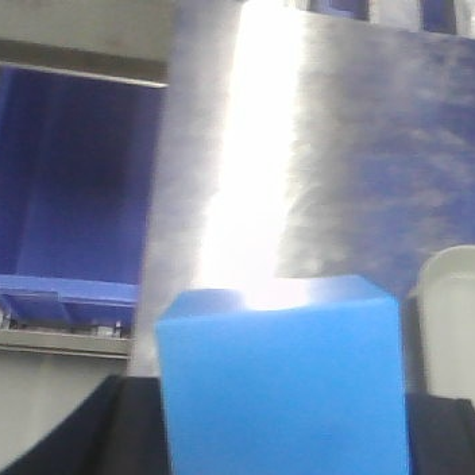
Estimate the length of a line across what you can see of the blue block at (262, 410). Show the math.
Actual size ≈ 3.3 cm
Opposite edges: (166, 420), (402, 397)
Size in pixels = √((402 − 166)² + (420 − 397)²) = 237 px
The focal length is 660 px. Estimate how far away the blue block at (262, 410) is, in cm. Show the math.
Depth = focal length × actual size ÷ size in pixels = 660 × 3.3 ÷ 237 = 9.2 cm
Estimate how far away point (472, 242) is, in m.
0.386
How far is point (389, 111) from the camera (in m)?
0.428
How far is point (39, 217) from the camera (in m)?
0.966
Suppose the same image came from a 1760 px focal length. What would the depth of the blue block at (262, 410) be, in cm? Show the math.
Depth = focal length × actual size ÷ size in pixels = 1760 × 3.3 ÷ 237 = 24.5 cm
